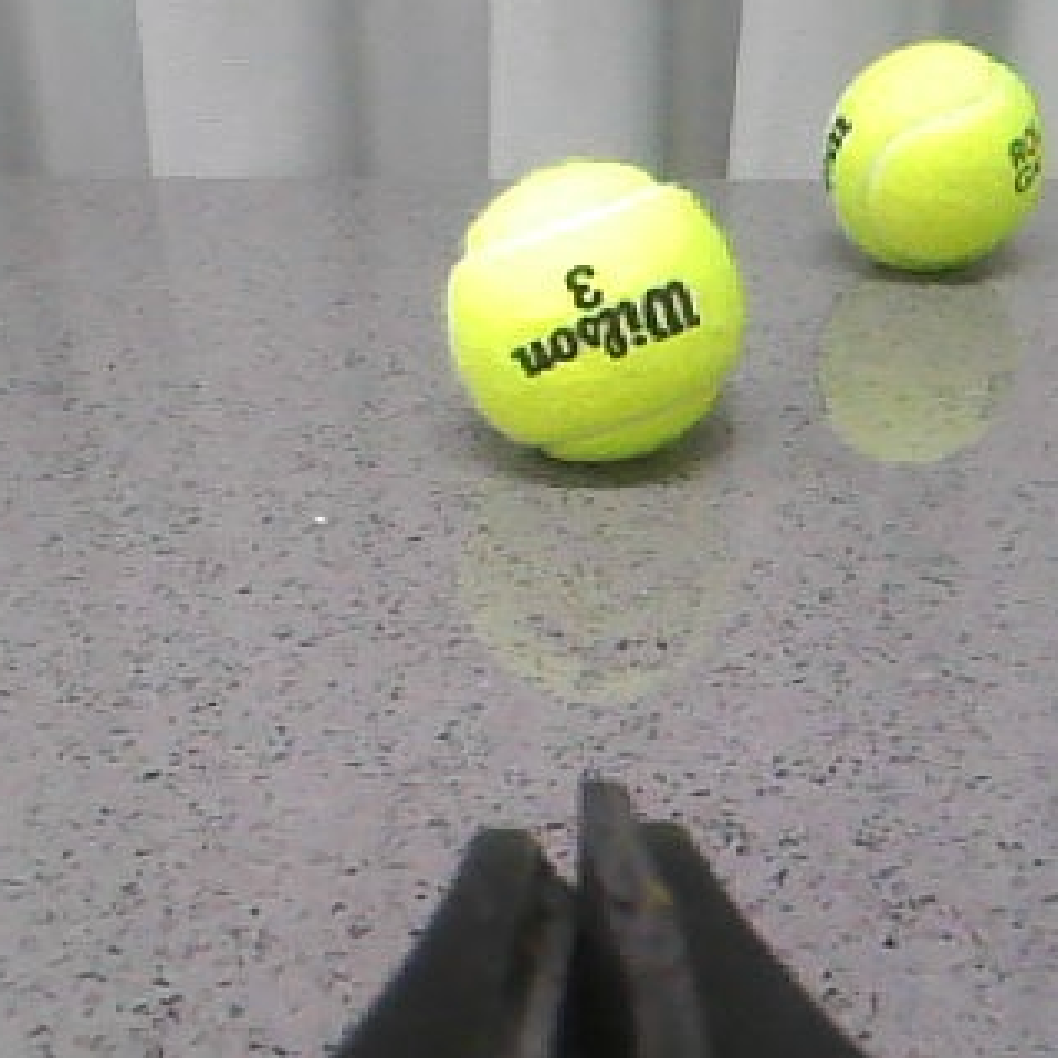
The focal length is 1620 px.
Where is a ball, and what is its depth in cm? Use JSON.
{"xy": [592, 280], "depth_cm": 35.6}
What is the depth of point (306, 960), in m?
0.231
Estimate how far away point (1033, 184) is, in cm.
50.5
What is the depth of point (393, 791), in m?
0.270
